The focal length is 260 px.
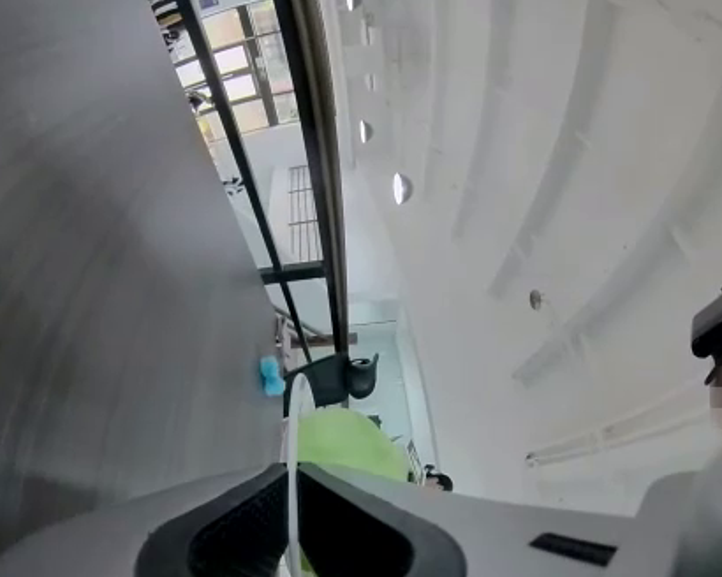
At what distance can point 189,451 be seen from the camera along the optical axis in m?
0.269

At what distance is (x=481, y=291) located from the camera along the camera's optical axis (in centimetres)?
438.7

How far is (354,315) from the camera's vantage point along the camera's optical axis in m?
5.535

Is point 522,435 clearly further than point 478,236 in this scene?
No

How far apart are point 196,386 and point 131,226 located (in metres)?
0.247

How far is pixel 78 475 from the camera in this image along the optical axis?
0.101 metres

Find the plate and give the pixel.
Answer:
(291,475)

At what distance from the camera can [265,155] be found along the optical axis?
5.733 meters

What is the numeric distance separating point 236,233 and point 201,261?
0.238m

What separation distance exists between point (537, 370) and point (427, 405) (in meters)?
2.035

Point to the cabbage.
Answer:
[354,445]

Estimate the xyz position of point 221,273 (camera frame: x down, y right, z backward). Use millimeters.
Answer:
(-38, -281, -494)

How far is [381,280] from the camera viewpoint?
5.609 metres

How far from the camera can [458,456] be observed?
3995 mm

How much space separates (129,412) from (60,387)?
0.284 feet

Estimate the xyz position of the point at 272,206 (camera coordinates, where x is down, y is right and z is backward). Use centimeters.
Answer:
(-176.4, -178.8, -532.6)

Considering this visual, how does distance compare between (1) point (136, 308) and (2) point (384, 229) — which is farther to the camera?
(2) point (384, 229)

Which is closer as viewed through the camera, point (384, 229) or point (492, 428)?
point (492, 428)

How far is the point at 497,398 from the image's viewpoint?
383.2cm
